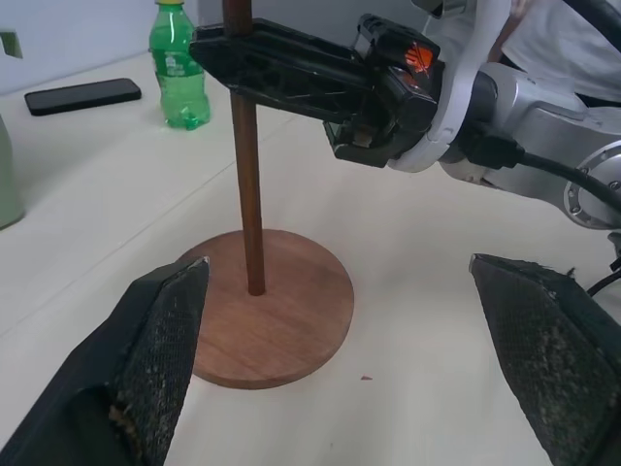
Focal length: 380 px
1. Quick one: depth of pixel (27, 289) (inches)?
11.2 in.
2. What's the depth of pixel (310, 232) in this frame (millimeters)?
344 mm.
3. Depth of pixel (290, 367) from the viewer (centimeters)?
23.3 cm.
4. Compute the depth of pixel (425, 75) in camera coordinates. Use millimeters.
157 mm.
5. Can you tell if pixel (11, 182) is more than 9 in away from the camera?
Yes.
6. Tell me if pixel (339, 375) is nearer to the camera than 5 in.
No.
